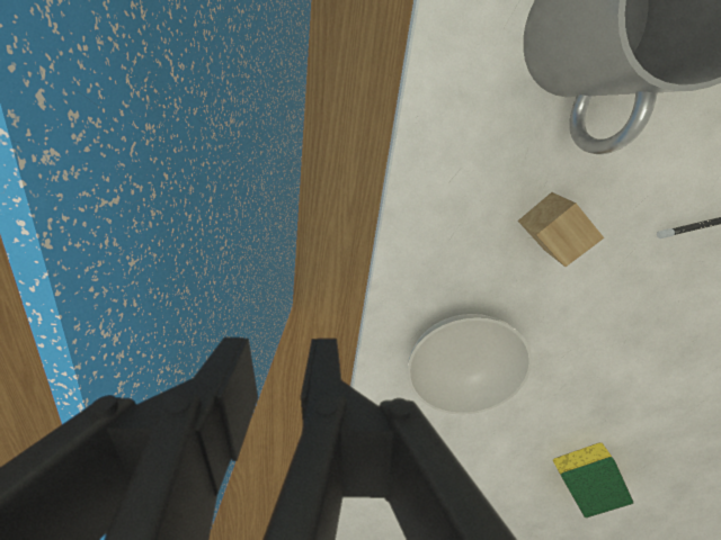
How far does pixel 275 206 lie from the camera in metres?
0.778

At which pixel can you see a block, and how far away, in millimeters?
[561, 228], 282 millimeters

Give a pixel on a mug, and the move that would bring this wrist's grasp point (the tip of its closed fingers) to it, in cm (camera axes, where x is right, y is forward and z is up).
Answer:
(605,62), offset (15.5, 8.7, 14.1)

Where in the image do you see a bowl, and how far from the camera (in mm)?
[469,363], 387 mm

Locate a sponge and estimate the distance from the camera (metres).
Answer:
[594, 479], 0.435 metres

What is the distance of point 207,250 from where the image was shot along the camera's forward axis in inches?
16.94

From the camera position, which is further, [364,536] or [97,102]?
[364,536]

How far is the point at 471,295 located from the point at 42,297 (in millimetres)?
339

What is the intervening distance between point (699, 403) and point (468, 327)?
0.311 m

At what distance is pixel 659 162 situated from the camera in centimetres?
29.7

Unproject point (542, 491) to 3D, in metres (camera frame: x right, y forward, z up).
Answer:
(0.256, 0.487, -0.312)

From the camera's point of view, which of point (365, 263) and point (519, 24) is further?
point (365, 263)

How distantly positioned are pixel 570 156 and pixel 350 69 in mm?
823

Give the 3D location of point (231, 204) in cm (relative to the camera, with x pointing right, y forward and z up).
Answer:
(-18.4, 49.3, 9.4)

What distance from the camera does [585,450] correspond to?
1.456 ft

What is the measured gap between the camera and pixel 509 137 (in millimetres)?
290

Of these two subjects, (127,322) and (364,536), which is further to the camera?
(364,536)

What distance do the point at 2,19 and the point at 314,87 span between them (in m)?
0.902

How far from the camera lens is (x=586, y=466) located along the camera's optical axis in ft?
1.408

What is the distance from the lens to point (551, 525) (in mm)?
522

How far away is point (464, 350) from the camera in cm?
37.9
